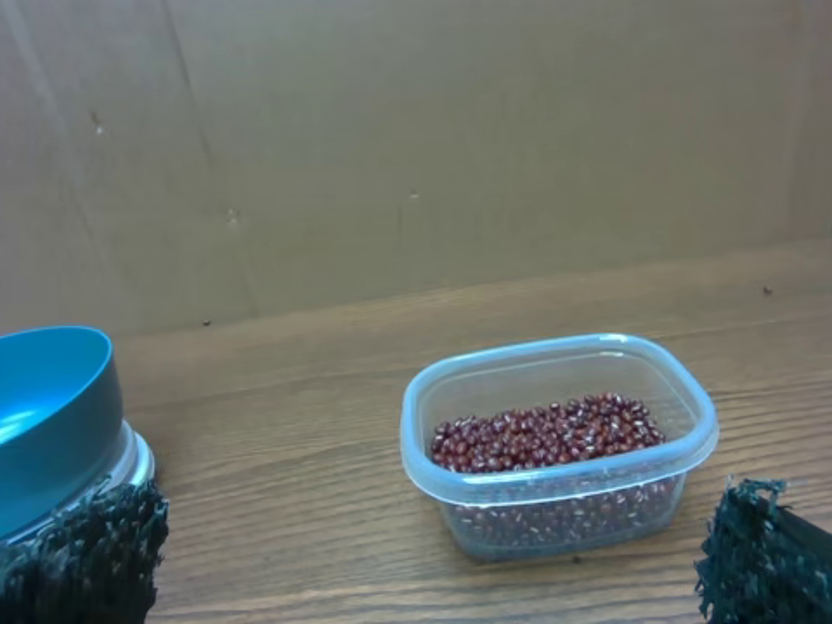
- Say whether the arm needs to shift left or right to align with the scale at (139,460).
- Left.
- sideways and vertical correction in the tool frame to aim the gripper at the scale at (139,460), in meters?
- Left: 0.207 m, down: 0.180 m.
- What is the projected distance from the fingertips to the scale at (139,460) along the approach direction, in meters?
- 0.230 m.
